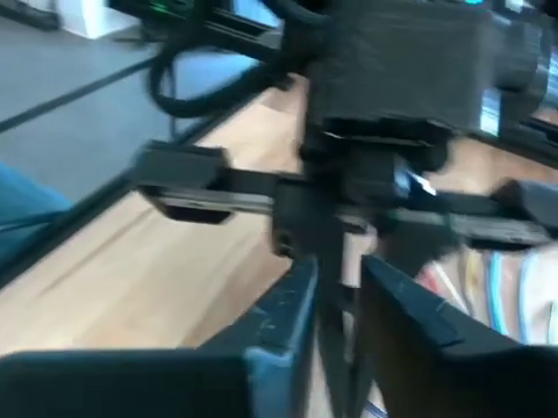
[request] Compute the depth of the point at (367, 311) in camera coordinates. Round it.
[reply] 9 cm.
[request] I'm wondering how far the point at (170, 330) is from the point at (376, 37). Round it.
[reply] 17 cm.
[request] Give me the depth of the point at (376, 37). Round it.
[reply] 10 cm.
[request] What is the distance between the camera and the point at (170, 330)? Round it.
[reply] 20 cm.
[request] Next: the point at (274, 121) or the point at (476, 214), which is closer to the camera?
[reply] The point at (476, 214).
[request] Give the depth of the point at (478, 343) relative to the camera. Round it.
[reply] 6 cm.
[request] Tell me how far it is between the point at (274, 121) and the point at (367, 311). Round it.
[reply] 30 cm.
